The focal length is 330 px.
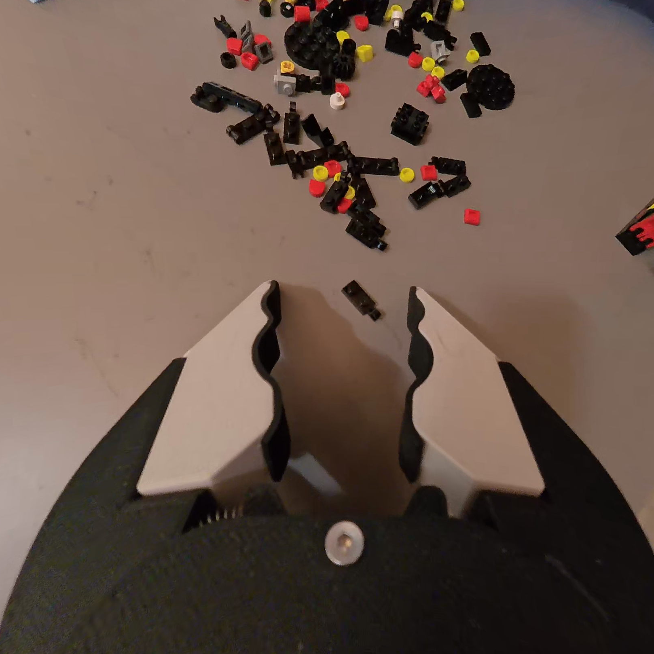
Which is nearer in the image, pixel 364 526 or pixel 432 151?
pixel 364 526

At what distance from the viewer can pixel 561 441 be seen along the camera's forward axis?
0.067 m

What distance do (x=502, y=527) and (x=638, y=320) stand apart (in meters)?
0.195

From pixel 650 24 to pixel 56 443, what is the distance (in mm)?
469

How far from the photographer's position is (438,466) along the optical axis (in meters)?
0.067

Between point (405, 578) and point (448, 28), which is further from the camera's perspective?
point (448, 28)

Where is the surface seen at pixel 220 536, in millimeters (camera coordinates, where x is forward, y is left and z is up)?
(53, 16, -33)

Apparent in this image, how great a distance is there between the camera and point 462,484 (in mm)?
63

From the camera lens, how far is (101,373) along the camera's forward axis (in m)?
0.139

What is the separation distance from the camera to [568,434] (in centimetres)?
6.8

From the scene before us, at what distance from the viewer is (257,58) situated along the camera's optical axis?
0.180 m

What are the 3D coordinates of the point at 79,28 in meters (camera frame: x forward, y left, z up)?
(0.173, 0.124, 0.151)

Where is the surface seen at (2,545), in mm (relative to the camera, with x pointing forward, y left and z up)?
(124, 111, -76)

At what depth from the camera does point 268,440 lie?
7.1 cm

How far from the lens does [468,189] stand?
180 mm

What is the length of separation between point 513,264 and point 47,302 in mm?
221

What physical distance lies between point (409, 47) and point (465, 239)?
0.126 metres

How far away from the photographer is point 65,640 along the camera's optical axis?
47 mm

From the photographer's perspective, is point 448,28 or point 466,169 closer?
point 466,169

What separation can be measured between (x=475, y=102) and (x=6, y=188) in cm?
24.5

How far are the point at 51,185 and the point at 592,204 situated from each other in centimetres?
28.9

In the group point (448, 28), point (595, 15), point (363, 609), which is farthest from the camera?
point (595, 15)

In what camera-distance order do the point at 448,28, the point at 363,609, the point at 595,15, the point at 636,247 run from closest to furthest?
the point at 363,609 → the point at 636,247 → the point at 448,28 → the point at 595,15
